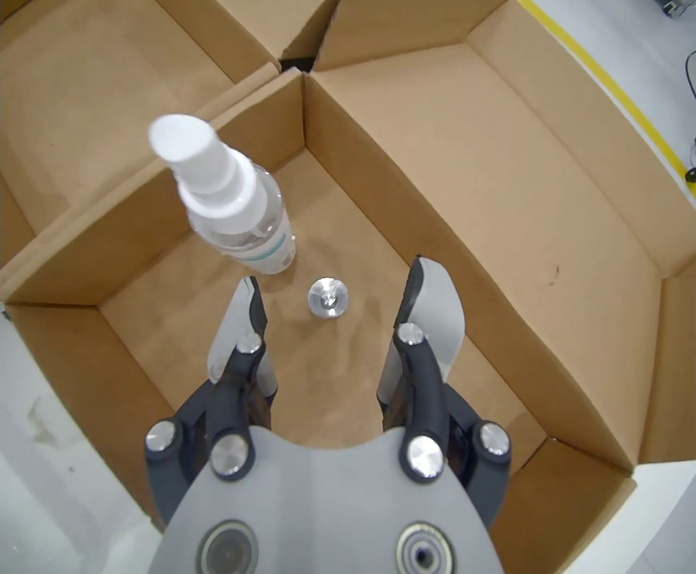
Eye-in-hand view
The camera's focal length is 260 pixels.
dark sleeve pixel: not in view
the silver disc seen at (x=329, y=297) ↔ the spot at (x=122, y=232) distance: 137 mm
